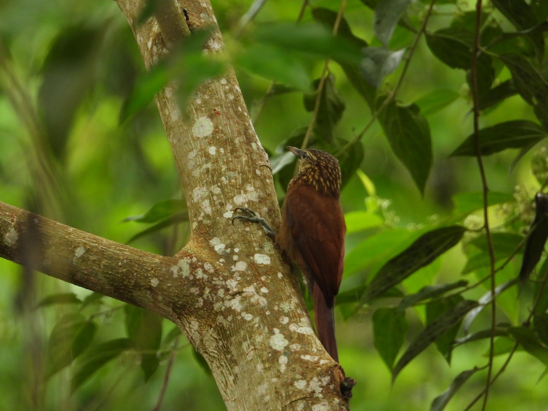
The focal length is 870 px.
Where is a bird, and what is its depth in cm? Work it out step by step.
Location: (314, 235)
Edge pixels: (304, 150), (336, 361)
Size in pixels = √((336 − 304)² + (361 − 150)²) = 213 px
Real size ≈ 20.5 cm
Depth = focal length × real size ÷ size in pixels = 870 × 20.5 ÷ 213 = 83.7 cm
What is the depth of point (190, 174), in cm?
67.5
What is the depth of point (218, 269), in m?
0.634
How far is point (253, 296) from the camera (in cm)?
62.2
